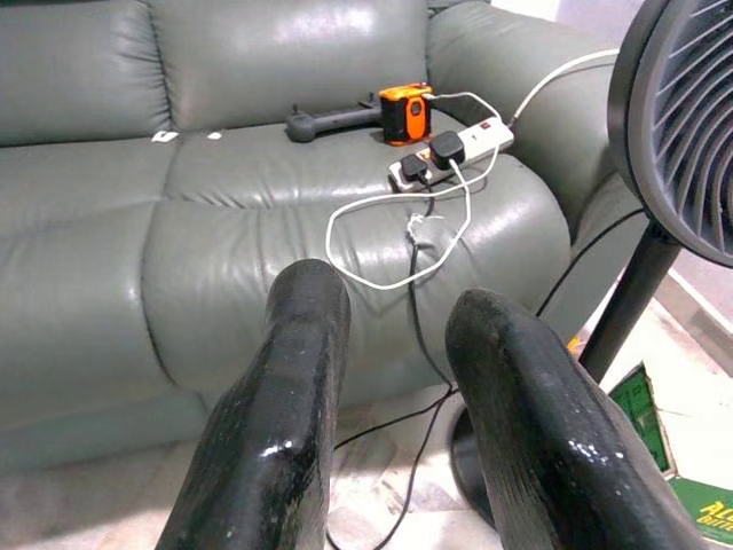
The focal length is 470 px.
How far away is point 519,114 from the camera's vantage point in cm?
69.7

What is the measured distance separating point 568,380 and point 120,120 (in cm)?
96.2

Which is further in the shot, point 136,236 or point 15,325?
point 136,236

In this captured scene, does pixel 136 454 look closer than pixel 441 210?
No

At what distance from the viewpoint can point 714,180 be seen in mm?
307

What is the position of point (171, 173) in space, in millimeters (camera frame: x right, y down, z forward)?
(-316, -160, 735)

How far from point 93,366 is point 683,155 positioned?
0.594 m

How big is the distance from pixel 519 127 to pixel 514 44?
191mm

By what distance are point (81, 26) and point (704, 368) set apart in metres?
1.370

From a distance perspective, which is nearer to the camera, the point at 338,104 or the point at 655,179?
the point at 655,179

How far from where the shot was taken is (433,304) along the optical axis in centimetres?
57.9

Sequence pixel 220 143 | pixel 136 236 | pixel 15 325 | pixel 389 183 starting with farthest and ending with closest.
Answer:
pixel 220 143
pixel 389 183
pixel 136 236
pixel 15 325

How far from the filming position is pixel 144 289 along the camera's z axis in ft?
1.736

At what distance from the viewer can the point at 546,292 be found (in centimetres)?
61.1

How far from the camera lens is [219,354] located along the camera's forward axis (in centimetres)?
55.6

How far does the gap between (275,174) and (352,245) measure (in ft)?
0.735

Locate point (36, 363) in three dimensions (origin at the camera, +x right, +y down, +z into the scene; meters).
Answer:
(-0.369, 0.098, 0.511)

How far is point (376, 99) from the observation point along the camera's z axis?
898 millimetres

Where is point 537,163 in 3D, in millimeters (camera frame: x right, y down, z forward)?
(235, -157, 654)

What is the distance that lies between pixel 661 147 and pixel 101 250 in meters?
0.581

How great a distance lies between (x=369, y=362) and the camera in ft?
2.018

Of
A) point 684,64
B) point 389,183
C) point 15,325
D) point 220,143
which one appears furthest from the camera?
point 220,143

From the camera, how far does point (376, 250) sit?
22.49 inches
